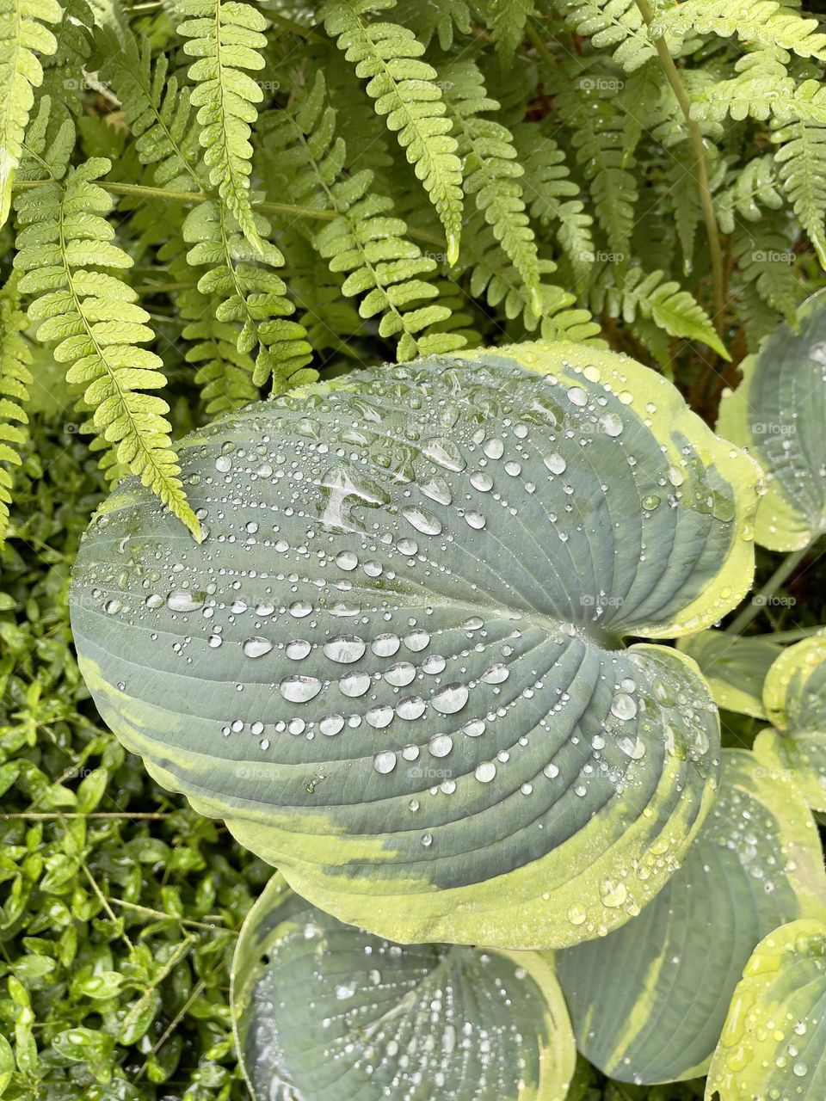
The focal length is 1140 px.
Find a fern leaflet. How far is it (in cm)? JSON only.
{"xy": [97, 322], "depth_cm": 38.1}
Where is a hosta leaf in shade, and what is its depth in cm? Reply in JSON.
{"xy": [435, 636], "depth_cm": 35.8}
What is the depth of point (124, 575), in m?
0.358
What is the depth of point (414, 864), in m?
0.341
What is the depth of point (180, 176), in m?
0.432
